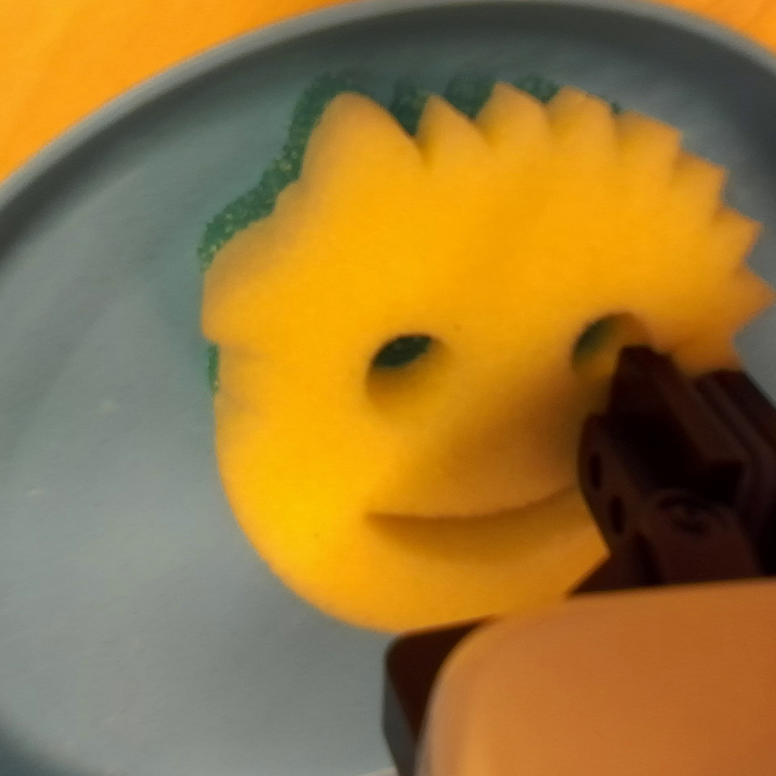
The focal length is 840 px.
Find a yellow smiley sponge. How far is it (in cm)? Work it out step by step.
Position in the image: (466, 245)
Endpoints: (278, 575), (605, 102)
Size in pixels = √((605 − 278)² + (575 − 102)²) = 575 px
Real size ≈ 9.5 cm
Depth = focal length × real size / size in pixels = 840 × 9.5 / 575 = 13.9 cm
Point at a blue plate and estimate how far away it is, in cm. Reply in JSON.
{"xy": [101, 685], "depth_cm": 21.6}
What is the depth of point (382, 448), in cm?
14.6
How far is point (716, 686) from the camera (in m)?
0.070
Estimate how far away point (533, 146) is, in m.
0.124
